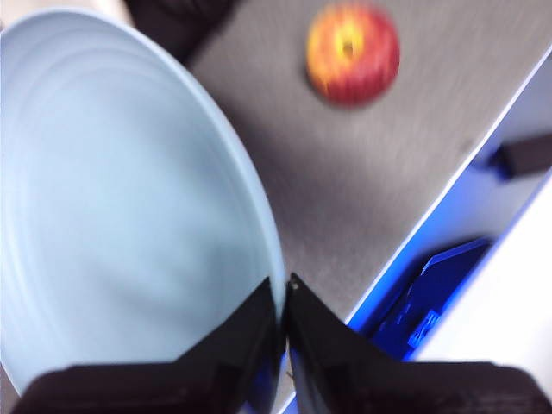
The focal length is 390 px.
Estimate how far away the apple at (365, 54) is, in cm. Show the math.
Physical size ≈ 7.0 cm
Opposite edges: (306, 54), (398, 54)
Size in pixels = 398 - 306 = 92 px
Depth = focal length × physical size / size in pixels = 390 × 7.0 / 92 = 29.7 cm
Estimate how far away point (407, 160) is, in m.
0.321
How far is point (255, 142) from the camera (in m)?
0.349
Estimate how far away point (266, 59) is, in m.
0.373
